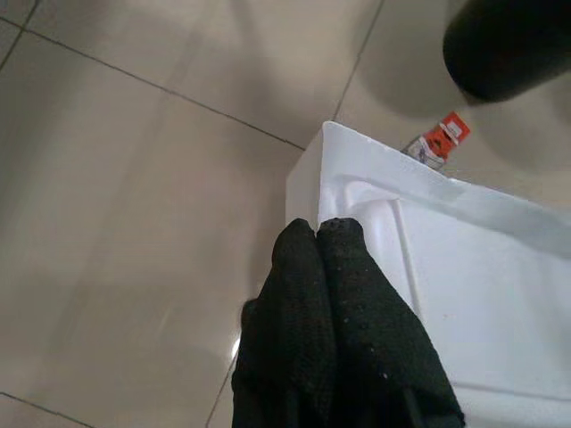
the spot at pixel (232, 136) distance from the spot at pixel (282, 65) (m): 0.160
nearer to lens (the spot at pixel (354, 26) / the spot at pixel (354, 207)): spot at pixel (354, 207)
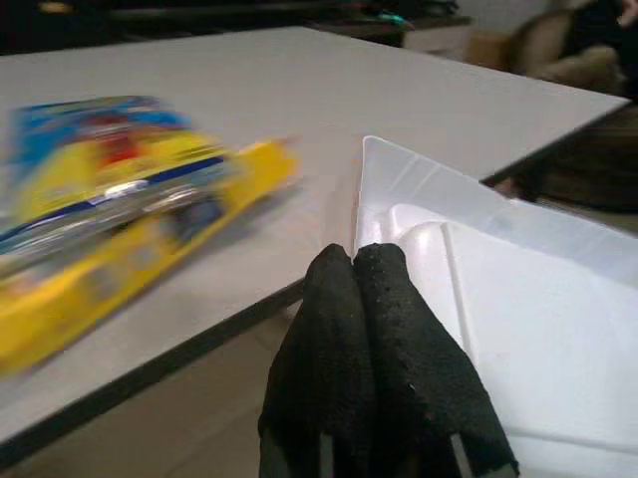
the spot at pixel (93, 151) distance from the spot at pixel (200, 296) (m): 0.091
